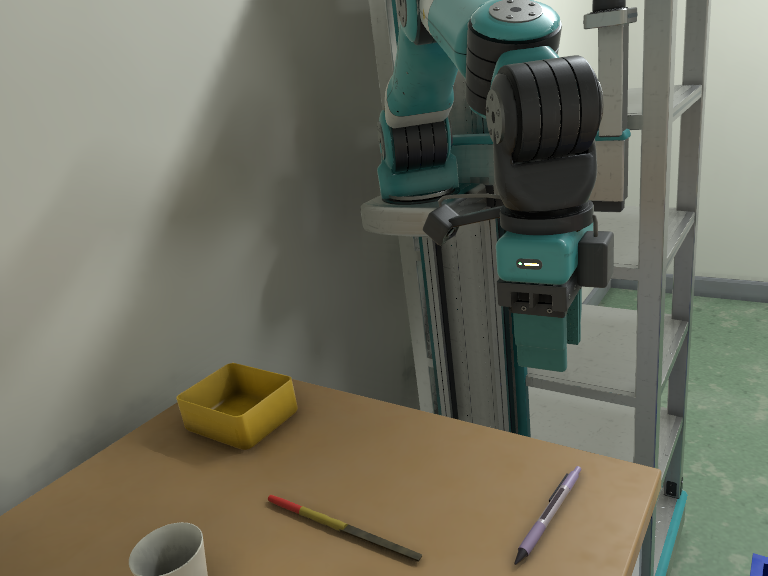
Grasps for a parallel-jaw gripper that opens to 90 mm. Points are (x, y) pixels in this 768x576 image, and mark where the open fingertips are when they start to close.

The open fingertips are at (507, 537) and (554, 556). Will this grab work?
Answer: No

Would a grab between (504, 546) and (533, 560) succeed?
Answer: No

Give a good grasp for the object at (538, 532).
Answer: [[534, 509], [566, 521]]

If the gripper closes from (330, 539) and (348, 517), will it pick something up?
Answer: Yes

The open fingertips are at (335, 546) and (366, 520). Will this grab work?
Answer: Yes

